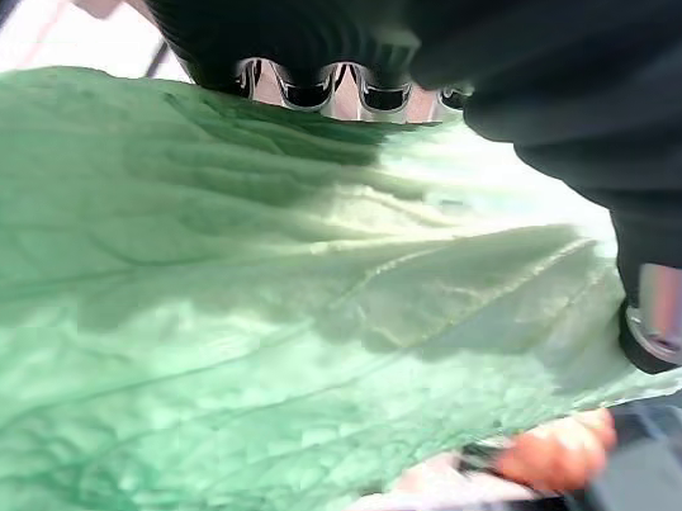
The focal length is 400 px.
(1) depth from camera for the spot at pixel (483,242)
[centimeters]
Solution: 9.9
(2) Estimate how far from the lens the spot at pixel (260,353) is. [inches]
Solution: 3.2
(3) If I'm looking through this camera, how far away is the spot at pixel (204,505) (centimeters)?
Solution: 8.2
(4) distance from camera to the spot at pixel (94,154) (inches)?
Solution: 3.3
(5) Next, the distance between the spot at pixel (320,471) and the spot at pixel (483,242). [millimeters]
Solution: 67
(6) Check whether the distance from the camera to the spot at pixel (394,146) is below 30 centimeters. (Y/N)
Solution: Y.
